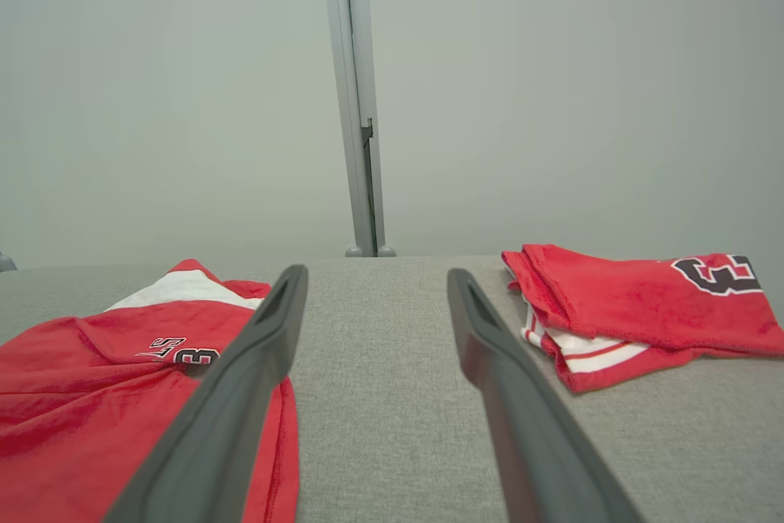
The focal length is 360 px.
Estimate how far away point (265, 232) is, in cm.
78.5
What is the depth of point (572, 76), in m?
0.590
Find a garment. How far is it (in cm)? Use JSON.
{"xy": [633, 317], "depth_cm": 27.3}
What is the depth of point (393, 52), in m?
0.605
